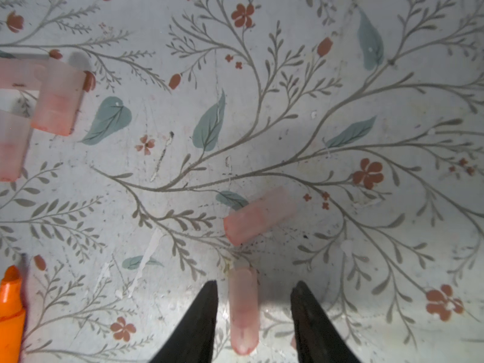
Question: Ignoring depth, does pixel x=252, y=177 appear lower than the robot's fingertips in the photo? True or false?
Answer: false

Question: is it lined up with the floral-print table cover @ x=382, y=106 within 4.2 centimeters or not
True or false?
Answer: false

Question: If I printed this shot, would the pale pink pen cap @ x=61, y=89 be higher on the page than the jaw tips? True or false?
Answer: true

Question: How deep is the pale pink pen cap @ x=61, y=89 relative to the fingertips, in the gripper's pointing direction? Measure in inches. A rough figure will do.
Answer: about 2 inches

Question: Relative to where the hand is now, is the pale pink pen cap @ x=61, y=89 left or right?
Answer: left

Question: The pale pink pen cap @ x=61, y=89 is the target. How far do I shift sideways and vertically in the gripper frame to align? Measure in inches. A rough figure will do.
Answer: 4 inches to the left and 3 inches up

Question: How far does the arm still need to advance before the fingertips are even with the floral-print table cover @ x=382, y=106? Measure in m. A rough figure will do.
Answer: about 0.05 meters

